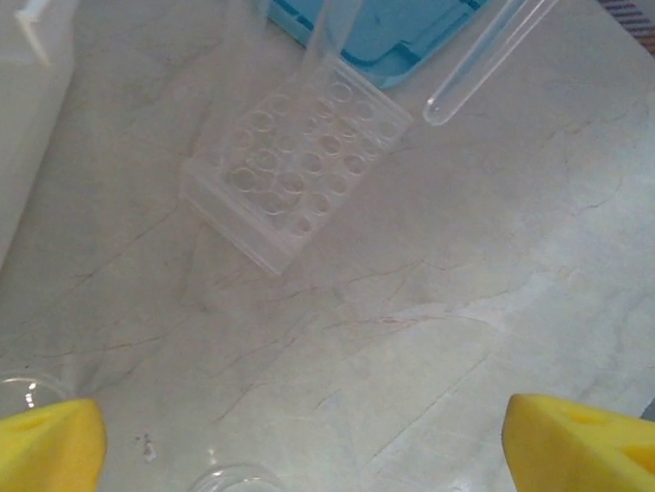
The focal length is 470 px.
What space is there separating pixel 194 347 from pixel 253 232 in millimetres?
66

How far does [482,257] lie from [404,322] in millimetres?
80

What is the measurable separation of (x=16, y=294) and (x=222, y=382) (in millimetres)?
110

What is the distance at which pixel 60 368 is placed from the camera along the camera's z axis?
0.21 metres

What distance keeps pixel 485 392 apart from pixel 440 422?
3.6 centimetres

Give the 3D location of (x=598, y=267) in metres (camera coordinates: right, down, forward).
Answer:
(0.198, 0.016, 0.351)

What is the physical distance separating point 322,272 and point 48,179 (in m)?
0.16

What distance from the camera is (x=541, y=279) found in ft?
1.08

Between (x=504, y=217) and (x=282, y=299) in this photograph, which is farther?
(x=504, y=217)

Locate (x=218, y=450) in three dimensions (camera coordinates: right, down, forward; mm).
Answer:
(-52, 98, 221)

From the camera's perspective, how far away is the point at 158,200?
262 millimetres

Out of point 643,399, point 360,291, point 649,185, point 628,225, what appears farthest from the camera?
point 649,185

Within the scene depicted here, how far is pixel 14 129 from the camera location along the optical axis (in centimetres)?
19.0

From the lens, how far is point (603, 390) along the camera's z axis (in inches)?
12.12

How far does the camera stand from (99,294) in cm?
23.1

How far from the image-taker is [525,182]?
1.193ft

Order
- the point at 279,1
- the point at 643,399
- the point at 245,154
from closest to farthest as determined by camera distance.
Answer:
the point at 245,154 < the point at 643,399 < the point at 279,1

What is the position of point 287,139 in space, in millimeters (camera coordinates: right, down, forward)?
(-23, -61, 269)

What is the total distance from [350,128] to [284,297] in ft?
0.36

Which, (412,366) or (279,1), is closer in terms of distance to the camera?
(412,366)

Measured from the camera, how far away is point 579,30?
479 mm

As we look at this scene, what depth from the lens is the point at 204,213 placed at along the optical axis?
0.26 m
